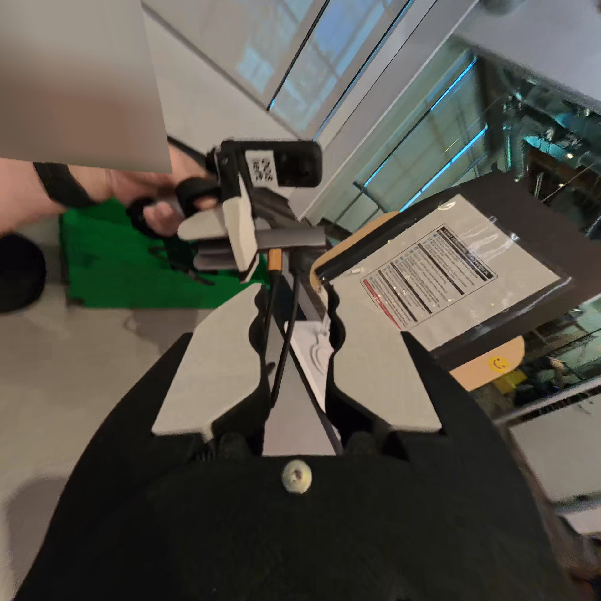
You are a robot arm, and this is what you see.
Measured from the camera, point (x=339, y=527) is 44 mm away.
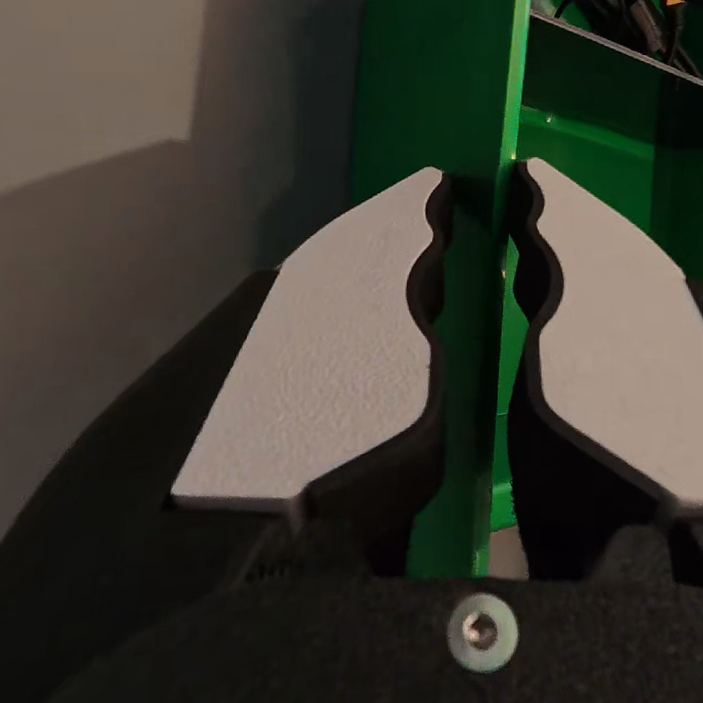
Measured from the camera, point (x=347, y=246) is 101 mm away.
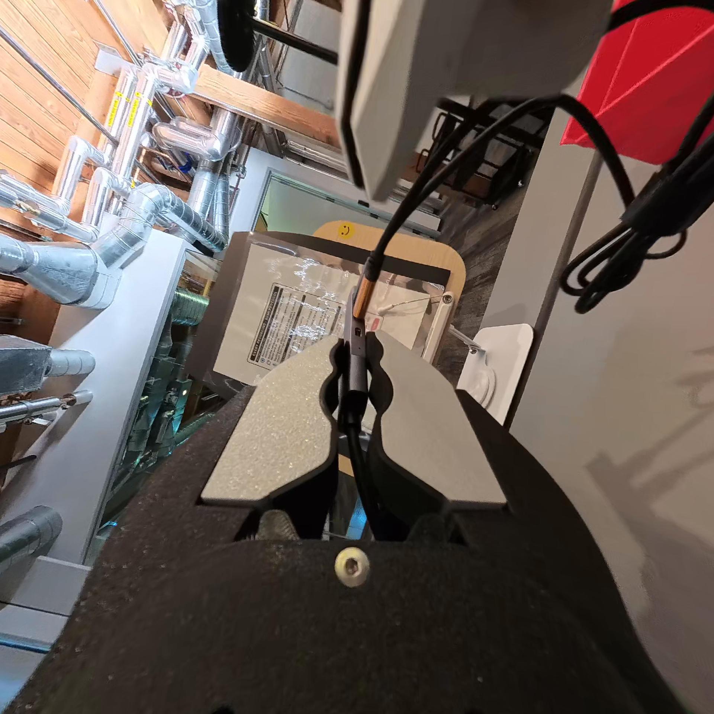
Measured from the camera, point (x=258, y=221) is 4236 mm away.
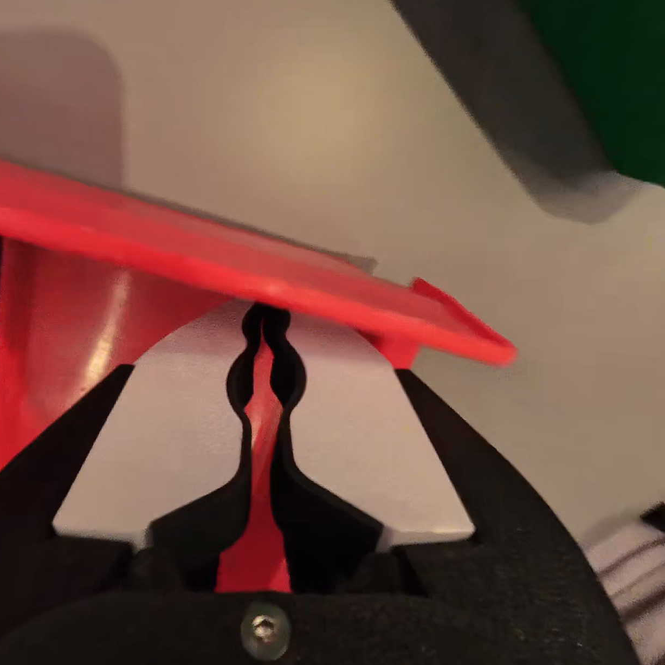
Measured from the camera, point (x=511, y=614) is 59 mm away.
